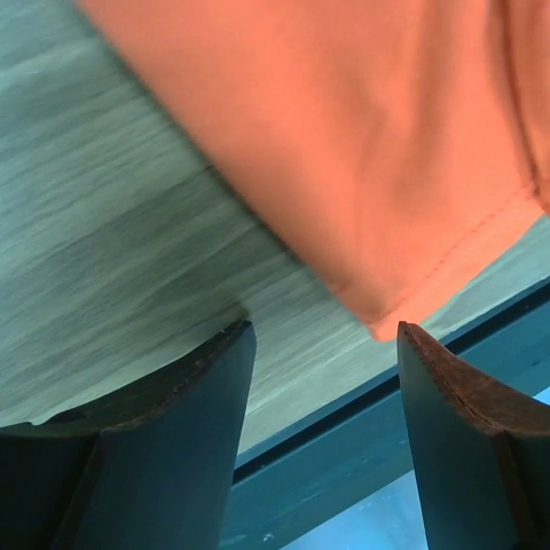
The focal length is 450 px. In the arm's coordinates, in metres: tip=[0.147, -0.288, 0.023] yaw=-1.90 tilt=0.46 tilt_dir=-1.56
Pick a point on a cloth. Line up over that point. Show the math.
Cloth: pixel (401, 136)
Going straight down, the gripper lands at: (310, 305)
Gap right in the picture ≈ 0.027 m
Gap up in the picture ≈ 0.059 m
Picture right, in the arm's axes = (cos(yaw), sin(yaw)) = (cos(-1.90), sin(-1.90)) = (-0.323, -0.946)
Picture up, in the arm's axes = (-sin(yaw), cos(yaw)) = (0.946, -0.323)
Move = gap right × picture right + gap up × picture up = 0.027 × (-0.323, -0.946) + 0.059 × (0.946, -0.323) = (0.047, -0.045) m
Goal = tip + move = (0.147, -0.288) + (0.047, -0.045) = (0.194, -0.333) m
Distance to move = √(0.047² + (-0.045)²) = 0.065 m
Lined up to begin with (within 0.02 m)? 0.065 ≥ 0.02, so no
